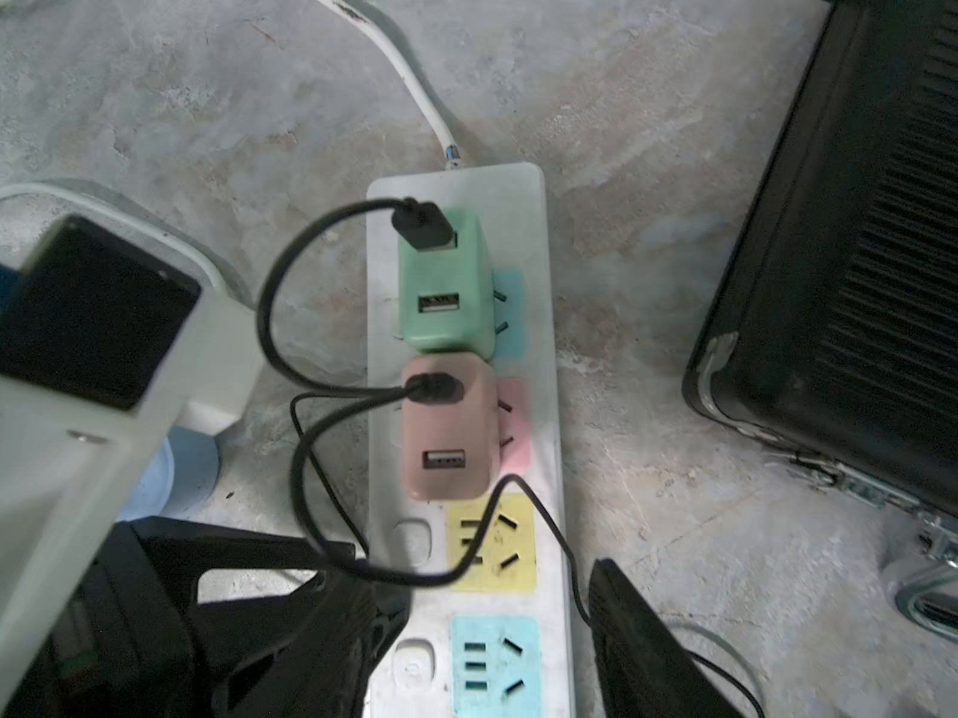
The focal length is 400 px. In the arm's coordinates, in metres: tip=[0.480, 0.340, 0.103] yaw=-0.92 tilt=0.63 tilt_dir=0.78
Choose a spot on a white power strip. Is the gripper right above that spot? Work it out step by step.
White power strip: at (418, 686)
Going straight down, the gripper lands at: (491, 524)
Gap right in the picture ≈ -0.027 m
Gap up in the picture ≈ -0.056 m
Picture right, in the arm's axes = (cos(yaw), sin(yaw)) = (cos(-0.92), sin(-0.92)) = (0.606, -0.796)
Picture up, in the arm's axes = (-sin(yaw), cos(yaw)) = (0.796, 0.606)
Move = gap right * picture right + gap up * picture up = -0.027 * (0.606, -0.796) + (-0.056) * (0.796, 0.606) = (-0.061, -0.012) m
Goal = tip + move = (0.480, 0.340) + (-0.061, -0.012) = (0.419, 0.328) m
Length of the move = sqrt((-0.061)^2 + (-0.012)^2) = 0.062 m
Lined up (within 0.02 m)? 0.062 >= 0.02, so no
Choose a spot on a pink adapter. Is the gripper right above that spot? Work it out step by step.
Pink adapter: at (449, 432)
Going straight down, the gripper lands at: (491, 524)
Gap right in the picture ≈ -0.009 m
Gap up in the picture ≈ 0.033 m
Picture right, in the arm's axes = (cos(yaw), sin(yaw)) = (cos(-0.92), sin(-0.92)) = (0.606, -0.796)
Picture up, in the arm's axes = (-sin(yaw), cos(yaw)) = (0.796, 0.606)
Move = gap right * picture right + gap up * picture up = -0.009 * (0.606, -0.796) + 0.033 * (0.796, 0.606) = (0.021, 0.027) m
Goal = tip + move = (0.480, 0.340) + (0.021, 0.027) = (0.501, 0.367) m
Length of the move = sqrt(0.021^2 + 0.027^2) = 0.034 m
Lined up (within 0.02 m)? 0.034 >= 0.02, so no
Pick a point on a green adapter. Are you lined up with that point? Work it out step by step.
Green adapter: at (446, 275)
Going straight down, the gripper lands at: (491, 524)
Gap right in the picture ≈ -0.010 m
Gap up in the picture ≈ 0.076 m
Picture right, in the arm's axes = (cos(yaw), sin(yaw)) = (cos(-0.92), sin(-0.92)) = (0.606, -0.796)
Picture up, in the arm's axes = (-sin(yaw), cos(yaw)) = (0.796, 0.606)
Move = gap right * picture right + gap up * picture up = -0.010 * (0.606, -0.796) + 0.076 * (0.796, 0.606) = (0.054, 0.054) m
Goal = tip + move = (0.480, 0.340) + (0.054, 0.054) = (0.534, 0.394) m
Length of the move = sqrt(0.054^2 + 0.054^2) = 0.076 m
Lined up (within 0.02 m)? 0.076 >= 0.02, so no
